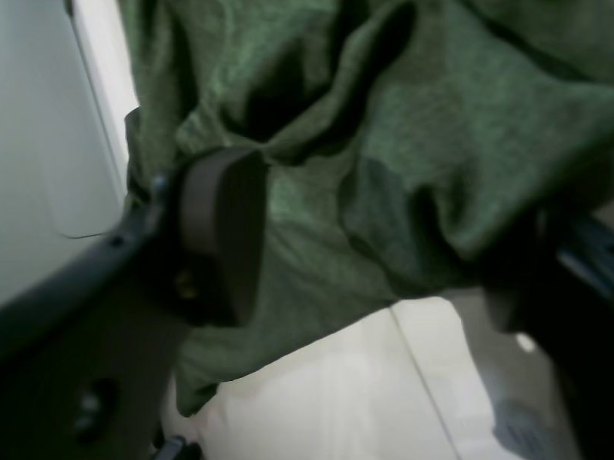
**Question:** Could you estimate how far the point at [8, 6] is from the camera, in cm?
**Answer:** 78.7 cm

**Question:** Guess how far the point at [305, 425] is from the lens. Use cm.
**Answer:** 24.9 cm

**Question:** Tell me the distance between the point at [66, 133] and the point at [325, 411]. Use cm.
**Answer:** 75.8 cm

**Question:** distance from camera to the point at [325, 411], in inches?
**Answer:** 8.7 in

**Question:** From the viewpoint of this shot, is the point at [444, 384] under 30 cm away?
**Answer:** yep

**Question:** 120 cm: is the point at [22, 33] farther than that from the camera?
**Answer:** nope

